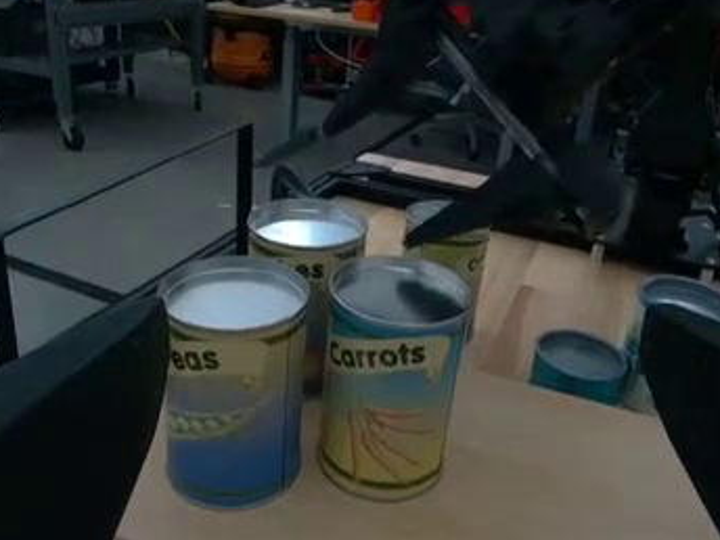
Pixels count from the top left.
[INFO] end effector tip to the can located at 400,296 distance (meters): 0.206
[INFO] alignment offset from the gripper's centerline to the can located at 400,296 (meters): right 0.008 / down 0.084
